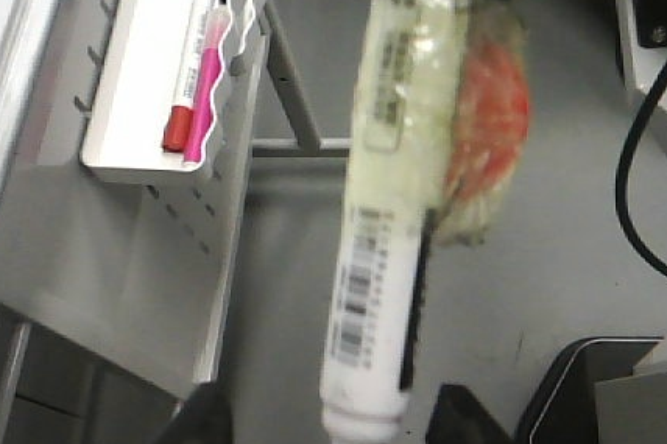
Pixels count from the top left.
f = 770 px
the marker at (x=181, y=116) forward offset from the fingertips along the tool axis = 0.42 metres
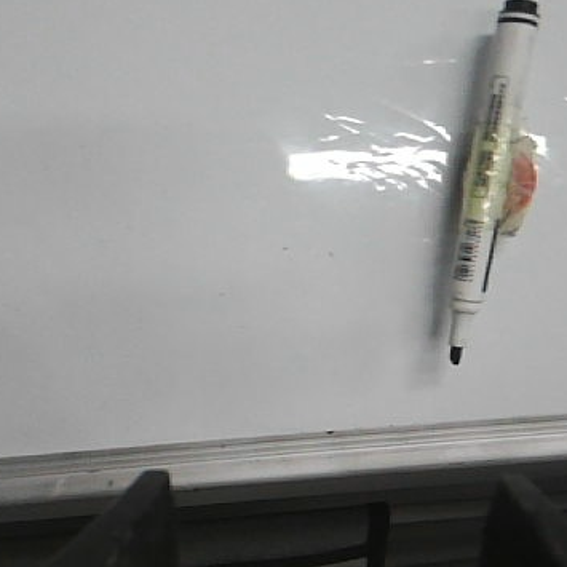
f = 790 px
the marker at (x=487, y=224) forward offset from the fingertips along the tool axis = 0.19 metres
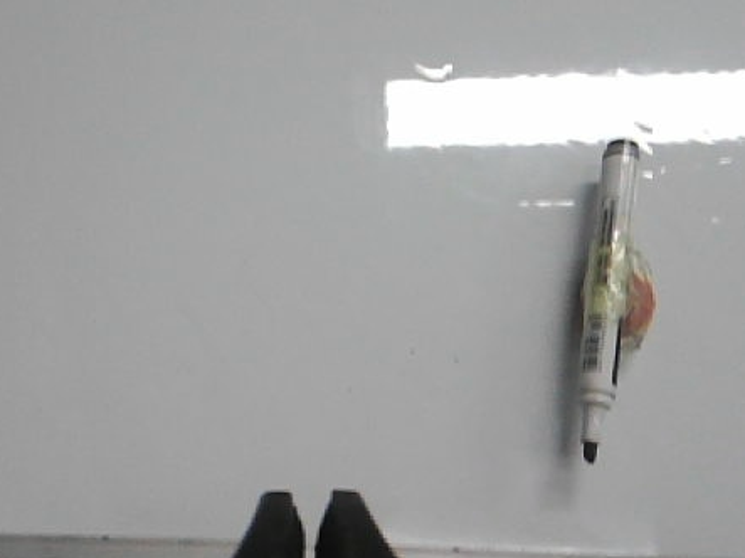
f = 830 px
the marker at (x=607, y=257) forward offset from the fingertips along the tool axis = 0.22 metres
